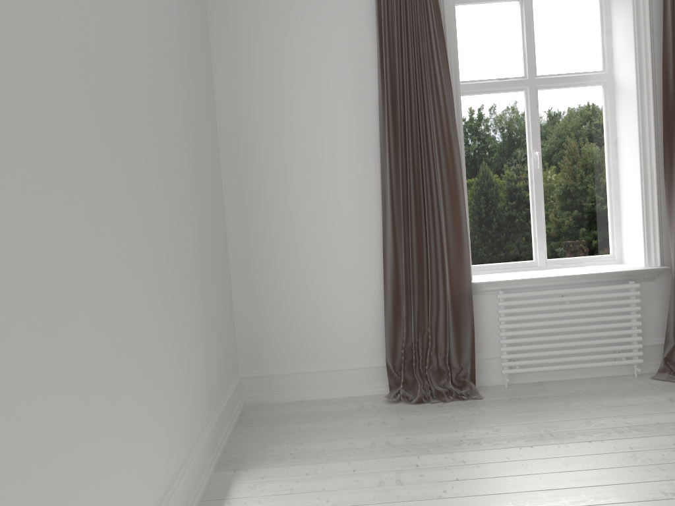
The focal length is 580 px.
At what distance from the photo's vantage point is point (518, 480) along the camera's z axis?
242 cm

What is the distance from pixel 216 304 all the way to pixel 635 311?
257cm

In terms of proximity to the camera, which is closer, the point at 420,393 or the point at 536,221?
the point at 420,393

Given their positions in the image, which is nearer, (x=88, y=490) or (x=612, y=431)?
(x=88, y=490)

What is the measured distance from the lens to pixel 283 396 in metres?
3.73

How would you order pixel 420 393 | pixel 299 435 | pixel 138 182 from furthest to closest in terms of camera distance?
1. pixel 420 393
2. pixel 299 435
3. pixel 138 182

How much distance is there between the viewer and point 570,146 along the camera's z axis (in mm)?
4032

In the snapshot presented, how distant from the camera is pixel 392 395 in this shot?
3609mm

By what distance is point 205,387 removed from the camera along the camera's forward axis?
281 centimetres

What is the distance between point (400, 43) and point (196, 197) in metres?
1.60

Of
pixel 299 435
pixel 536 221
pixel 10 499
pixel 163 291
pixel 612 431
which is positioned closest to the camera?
pixel 10 499

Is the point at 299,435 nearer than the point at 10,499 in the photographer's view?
No

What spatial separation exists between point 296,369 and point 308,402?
0.22 meters

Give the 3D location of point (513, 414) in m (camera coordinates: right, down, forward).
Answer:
(0.96, 0.88, 3.19)

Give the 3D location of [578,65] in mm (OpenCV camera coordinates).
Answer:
(1650, -1284, 4003)

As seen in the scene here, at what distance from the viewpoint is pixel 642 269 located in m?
3.64

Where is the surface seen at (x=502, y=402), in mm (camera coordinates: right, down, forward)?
(958, 870, 3392)

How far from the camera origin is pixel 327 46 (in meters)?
3.63

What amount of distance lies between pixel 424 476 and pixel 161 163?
172 centimetres

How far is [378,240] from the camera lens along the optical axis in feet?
12.1

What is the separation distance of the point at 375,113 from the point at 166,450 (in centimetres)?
237

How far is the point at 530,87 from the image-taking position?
3.97 metres

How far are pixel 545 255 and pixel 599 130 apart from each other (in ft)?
3.07
